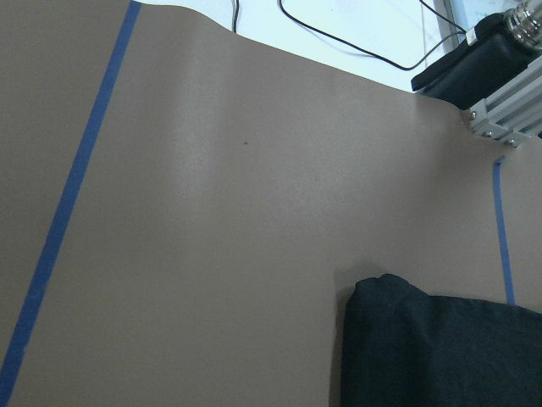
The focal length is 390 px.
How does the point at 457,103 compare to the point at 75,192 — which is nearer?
the point at 75,192

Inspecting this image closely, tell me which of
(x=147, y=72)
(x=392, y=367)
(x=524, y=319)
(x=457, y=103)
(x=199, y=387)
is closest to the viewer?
(x=199, y=387)

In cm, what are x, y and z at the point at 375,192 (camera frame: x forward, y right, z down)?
(37.1, 9.8, -1.3)

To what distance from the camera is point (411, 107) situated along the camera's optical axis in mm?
424

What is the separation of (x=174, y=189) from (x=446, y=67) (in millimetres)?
342

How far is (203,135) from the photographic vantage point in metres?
0.33

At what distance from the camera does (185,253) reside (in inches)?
11.55

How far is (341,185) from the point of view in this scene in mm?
361

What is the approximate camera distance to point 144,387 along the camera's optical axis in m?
0.26

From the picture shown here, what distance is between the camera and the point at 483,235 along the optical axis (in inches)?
15.55

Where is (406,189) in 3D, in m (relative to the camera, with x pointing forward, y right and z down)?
(0.384, 0.132, -0.016)

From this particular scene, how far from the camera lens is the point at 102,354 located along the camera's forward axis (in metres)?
0.25

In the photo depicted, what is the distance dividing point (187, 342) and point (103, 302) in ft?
0.21

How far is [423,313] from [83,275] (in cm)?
26.3

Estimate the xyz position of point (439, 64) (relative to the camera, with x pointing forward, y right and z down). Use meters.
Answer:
(0.454, 0.194, -0.163)

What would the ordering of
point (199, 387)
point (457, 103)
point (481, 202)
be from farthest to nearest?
1. point (457, 103)
2. point (481, 202)
3. point (199, 387)

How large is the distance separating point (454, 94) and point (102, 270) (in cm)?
41.4

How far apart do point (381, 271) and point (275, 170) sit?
12.8 cm

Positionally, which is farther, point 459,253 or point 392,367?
point 459,253

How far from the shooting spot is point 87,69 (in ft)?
1.05

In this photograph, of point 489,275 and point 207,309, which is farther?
point 489,275

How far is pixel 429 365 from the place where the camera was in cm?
30.2

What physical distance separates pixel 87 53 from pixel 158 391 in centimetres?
26.7
